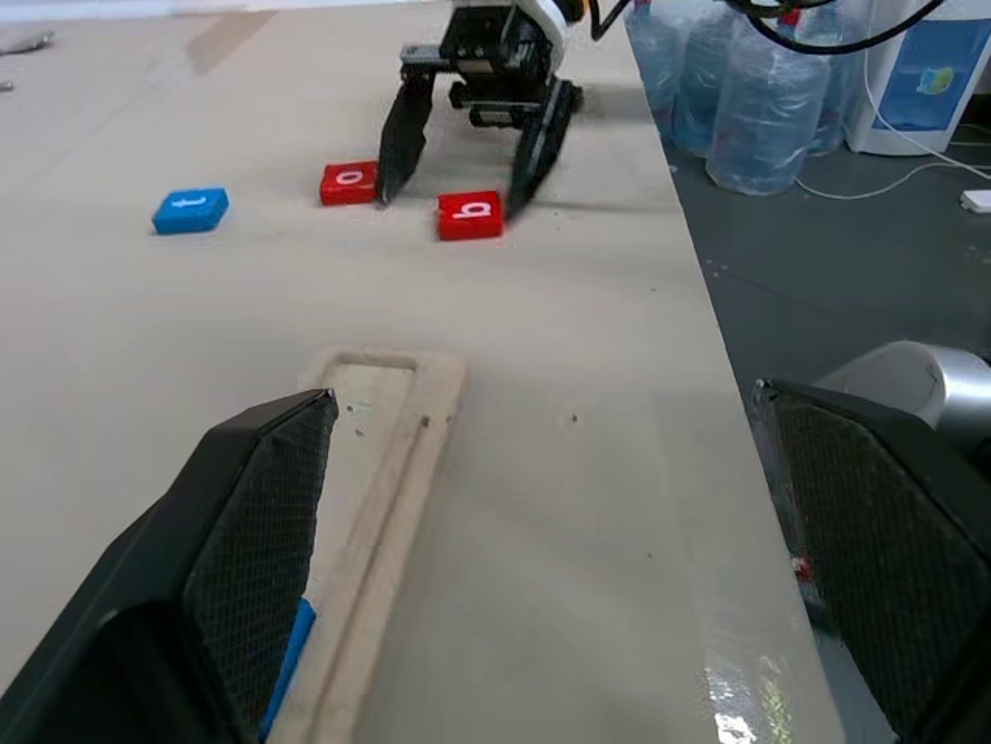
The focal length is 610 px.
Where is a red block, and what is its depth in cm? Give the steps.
Location: (466, 216)
Opposite edges: (439, 218), (502, 213)
Apparent size = √((502 - 439)² + (218 - 213)²) = 63 px
True size ≈ 3.0 cm
Distance = focal length × true size / apparent size = 610 × 3.0 / 63 = 29.0 cm
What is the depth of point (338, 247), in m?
0.297
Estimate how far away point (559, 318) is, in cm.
24.9
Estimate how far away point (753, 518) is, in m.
0.177
